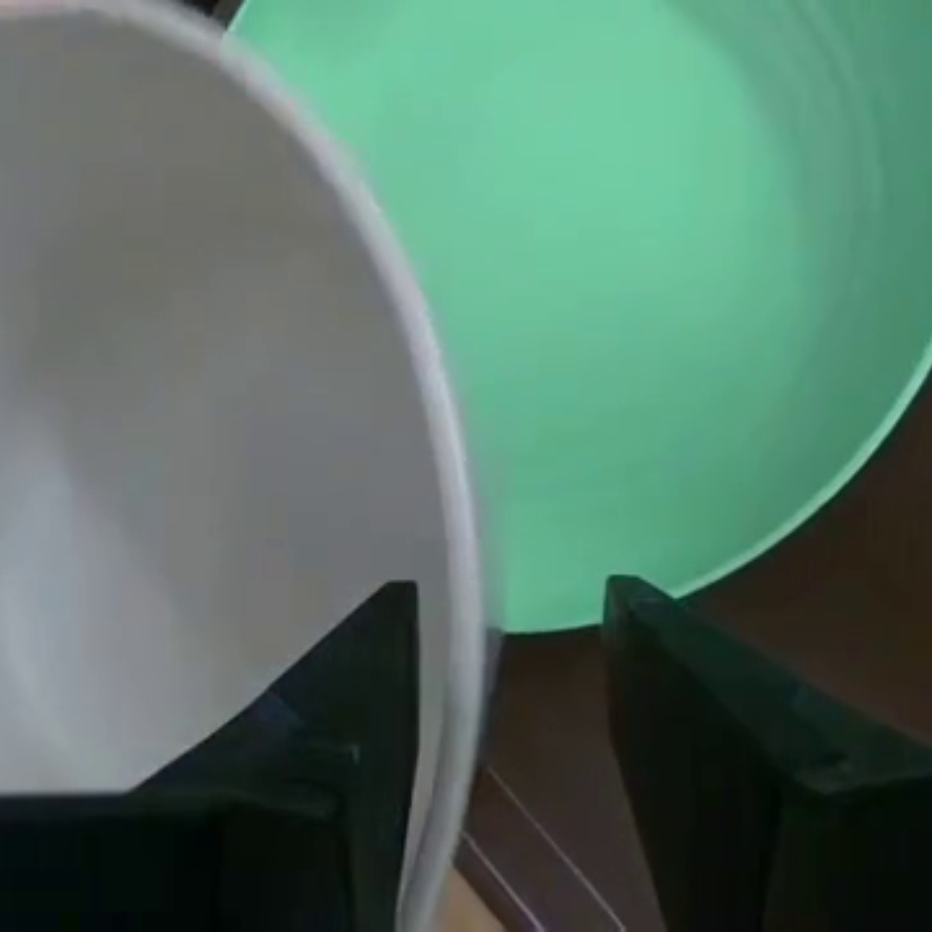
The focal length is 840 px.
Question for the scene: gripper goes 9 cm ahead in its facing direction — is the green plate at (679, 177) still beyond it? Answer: yep
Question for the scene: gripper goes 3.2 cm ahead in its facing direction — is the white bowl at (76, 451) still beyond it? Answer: yep
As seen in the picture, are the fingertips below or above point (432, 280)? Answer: below
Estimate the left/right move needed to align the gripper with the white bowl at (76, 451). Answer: left by 8.7 cm
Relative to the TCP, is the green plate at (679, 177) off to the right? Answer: yep
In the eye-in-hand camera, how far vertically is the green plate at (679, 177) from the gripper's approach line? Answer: up by 4.9 cm
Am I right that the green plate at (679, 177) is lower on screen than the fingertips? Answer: nope
